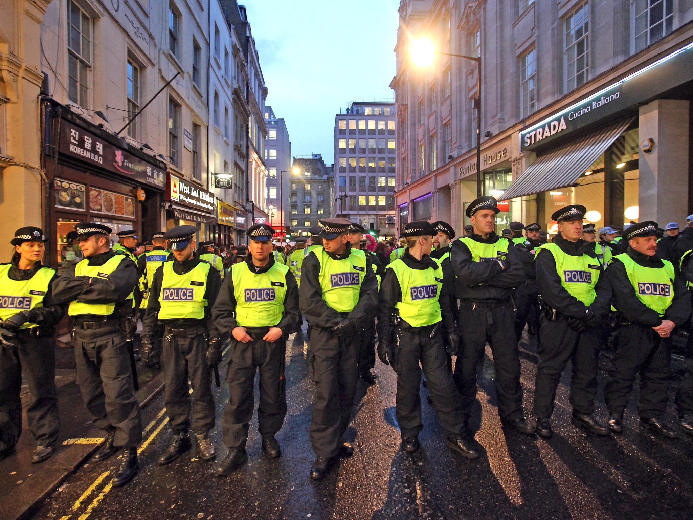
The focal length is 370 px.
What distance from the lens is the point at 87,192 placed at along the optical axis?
8.66 metres

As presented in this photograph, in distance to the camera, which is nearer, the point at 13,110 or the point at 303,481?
the point at 303,481

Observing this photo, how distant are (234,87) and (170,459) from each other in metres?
26.6

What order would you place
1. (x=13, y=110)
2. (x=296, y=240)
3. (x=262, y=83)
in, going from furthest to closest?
(x=262, y=83) > (x=296, y=240) > (x=13, y=110)

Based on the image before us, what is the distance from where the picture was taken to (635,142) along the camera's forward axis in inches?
436

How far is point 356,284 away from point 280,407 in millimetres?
1349

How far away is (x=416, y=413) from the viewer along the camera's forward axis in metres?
3.45

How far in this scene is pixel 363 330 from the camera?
3639mm

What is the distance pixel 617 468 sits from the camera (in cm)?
305

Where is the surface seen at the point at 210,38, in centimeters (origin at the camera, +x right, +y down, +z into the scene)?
(-698, -1140, 1895)

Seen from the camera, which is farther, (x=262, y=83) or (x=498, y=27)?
(x=262, y=83)

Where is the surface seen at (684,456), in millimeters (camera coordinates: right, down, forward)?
(2952, 1721, 3219)

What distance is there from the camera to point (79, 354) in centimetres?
342

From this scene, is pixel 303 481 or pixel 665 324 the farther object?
pixel 665 324

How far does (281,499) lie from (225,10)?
115ft

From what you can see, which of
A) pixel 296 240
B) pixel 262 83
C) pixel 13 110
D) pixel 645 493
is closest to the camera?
pixel 645 493

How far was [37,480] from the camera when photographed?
3.03 m

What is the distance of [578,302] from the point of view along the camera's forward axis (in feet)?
11.6

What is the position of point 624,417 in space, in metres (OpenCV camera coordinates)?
(3.00, 1.70, 3.97)

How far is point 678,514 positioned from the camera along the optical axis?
254 centimetres

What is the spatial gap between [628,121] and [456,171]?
1202 cm

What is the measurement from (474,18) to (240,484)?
932 inches

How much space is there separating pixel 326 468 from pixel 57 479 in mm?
2207
